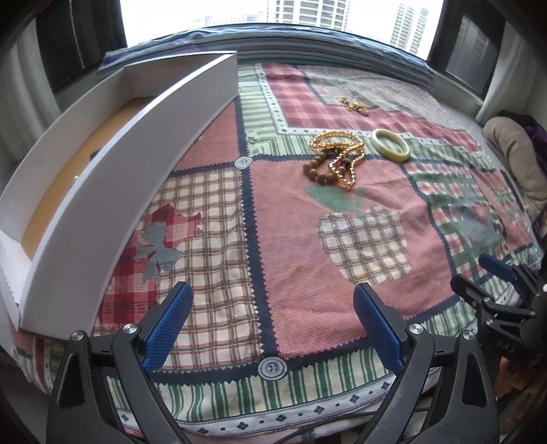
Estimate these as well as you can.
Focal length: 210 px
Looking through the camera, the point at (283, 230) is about 0.217 m away.
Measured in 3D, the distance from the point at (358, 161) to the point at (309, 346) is 0.248 m.
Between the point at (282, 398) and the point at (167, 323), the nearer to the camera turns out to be the point at (167, 323).
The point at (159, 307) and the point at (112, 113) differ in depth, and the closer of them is the point at (159, 307).
